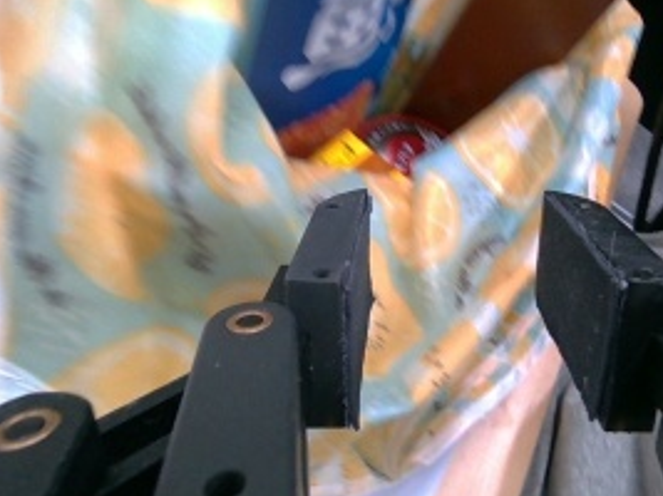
I want to know how far the spot at (x=291, y=358) is from the camera. 6.7 cm.
I want to know how far the spot at (x=420, y=484) is from the camera. 25.6 cm.
I want to know how far the spot at (x=428, y=142) is from the camera. 25.1 cm.
I want to know how far the spot at (x=199, y=97) is from the camera. 12.8 cm.
I want to know how far the spot at (x=659, y=479) is from the camera. 24.8 cm.
